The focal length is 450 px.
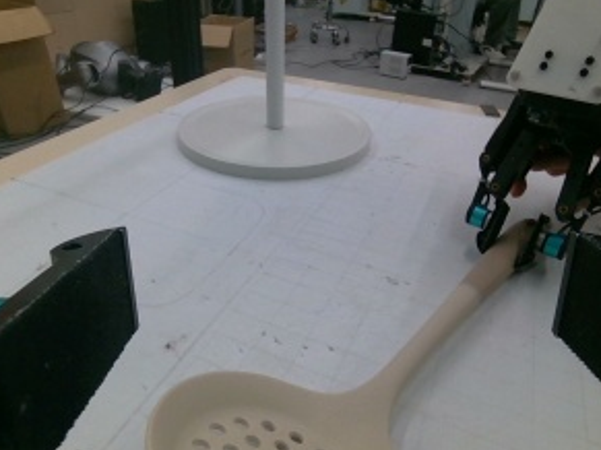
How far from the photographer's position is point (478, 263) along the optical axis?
299mm

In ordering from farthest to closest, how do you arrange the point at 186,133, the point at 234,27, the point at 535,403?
the point at 234,27 > the point at 186,133 > the point at 535,403

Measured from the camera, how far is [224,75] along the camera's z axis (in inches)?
30.20

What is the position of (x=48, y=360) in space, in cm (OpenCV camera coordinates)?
(-3.7, 2.0, 6.4)

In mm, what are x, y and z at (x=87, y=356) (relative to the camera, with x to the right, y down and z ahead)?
(-36, 22, 74)

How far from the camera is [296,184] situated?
40.7cm

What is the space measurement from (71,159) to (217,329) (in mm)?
282

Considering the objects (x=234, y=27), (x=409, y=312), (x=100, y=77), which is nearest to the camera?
(x=409, y=312)

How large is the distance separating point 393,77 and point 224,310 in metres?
3.27

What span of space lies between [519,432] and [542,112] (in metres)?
0.20

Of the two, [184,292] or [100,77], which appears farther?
[100,77]

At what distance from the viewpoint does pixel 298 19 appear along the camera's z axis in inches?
169.44

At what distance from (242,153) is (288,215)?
0.10 m

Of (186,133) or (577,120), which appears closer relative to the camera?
(577,120)

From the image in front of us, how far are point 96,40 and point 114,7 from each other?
243 millimetres

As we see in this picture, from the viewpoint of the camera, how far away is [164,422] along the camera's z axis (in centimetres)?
18.4

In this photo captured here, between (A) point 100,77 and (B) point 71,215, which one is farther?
(A) point 100,77

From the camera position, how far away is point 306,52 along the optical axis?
11.970 feet

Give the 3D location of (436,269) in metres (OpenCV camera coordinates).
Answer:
(0.094, 0.031, 0.310)

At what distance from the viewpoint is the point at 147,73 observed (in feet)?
7.44

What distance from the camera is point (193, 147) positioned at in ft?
1.44

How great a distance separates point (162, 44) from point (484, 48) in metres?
2.42

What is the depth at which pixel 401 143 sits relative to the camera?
19.66 inches
